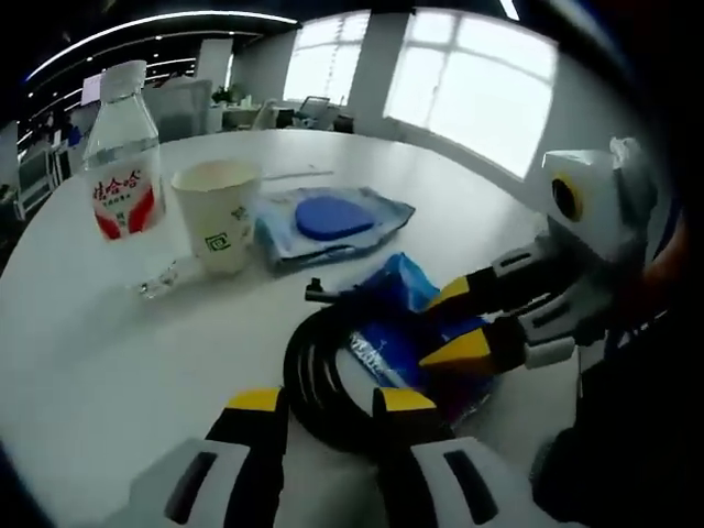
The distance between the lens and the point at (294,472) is 0.094 meters.
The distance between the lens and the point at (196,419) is 0.101 meters.
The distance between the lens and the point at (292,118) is 2.267 meters.
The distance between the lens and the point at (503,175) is 1.641 meters.
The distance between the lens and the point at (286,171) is 0.395 meters.
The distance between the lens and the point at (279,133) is 0.693 meters.
